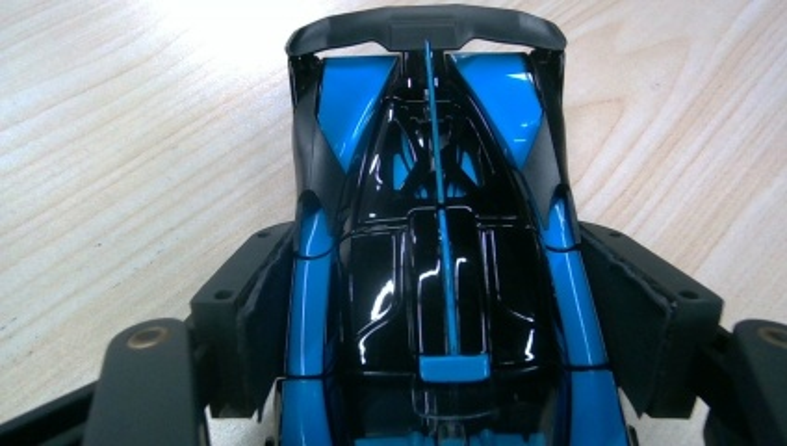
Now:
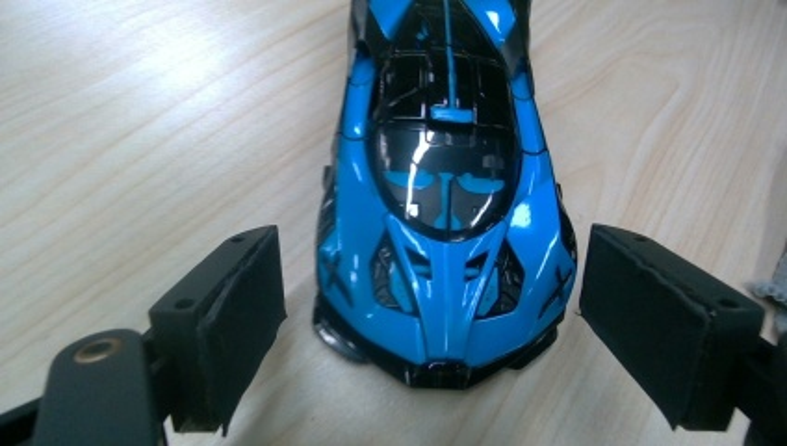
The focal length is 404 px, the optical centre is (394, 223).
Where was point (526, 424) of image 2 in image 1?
hidden
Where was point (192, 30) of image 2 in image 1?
out of view
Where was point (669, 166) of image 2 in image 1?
[769, 42]
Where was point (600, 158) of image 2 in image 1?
[687, 33]
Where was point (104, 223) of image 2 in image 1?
[217, 67]
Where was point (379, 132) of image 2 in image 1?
moved
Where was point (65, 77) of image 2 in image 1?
out of view
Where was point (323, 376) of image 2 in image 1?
hidden
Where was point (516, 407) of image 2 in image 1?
hidden
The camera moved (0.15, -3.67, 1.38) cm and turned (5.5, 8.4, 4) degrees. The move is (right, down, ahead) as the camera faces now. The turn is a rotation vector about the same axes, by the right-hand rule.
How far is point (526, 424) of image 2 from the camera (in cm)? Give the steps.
Same point in image 1: hidden, so can't triangulate
Depth by eye ≈ 10.4 cm
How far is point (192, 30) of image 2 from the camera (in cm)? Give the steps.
Same point in image 1: out of view, so can't triangulate
Depth by eye ≈ 16.8 cm
